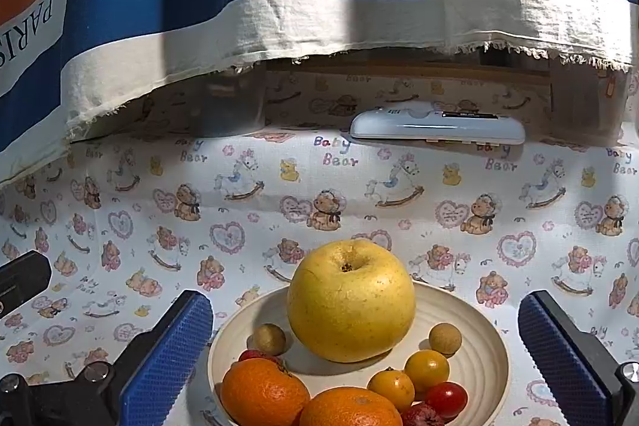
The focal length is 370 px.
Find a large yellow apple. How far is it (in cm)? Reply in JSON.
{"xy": [350, 300], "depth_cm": 20.9}
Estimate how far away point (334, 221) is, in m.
0.31
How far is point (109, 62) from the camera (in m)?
0.20
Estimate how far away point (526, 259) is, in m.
0.31
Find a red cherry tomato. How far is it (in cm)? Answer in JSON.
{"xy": [447, 399], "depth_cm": 17.9}
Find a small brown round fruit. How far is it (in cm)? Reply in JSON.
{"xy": [269, 339], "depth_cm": 23.4}
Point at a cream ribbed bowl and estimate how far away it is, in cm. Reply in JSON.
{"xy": [486, 366], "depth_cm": 21.8}
